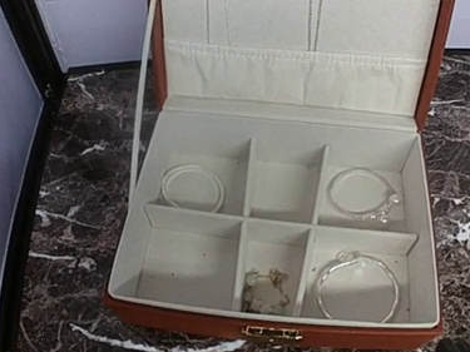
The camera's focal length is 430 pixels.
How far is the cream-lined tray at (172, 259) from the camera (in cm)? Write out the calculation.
Physical span ≈ 22.6 cm
Edge pixels: (132, 200), (430, 226)
Span in the image = √((430 - 132)² + (226 - 200)²) = 299 px
Distance from the camera = focal length · physical span / span in the image = 430 · 22.6 / 299 = 32.5 cm
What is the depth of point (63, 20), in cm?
45.3
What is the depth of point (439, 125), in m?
0.440
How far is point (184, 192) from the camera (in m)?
0.376
